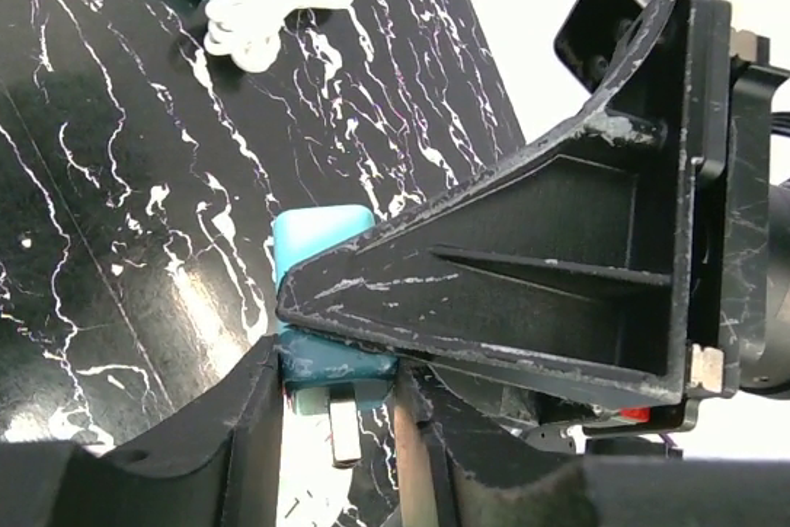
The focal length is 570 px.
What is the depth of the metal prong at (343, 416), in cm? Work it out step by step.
Physical size ≈ 1.8 cm
Endpoints: (341, 384), (347, 466)
Apparent size = √((347 - 341)² + (466 - 384)²) = 82 px
Distance from the camera = focal length × physical size / apparent size = 570 × 1.8 / 82 = 12.5 cm
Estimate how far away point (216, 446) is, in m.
0.08
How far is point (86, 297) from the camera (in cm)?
31.6
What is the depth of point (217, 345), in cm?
36.5
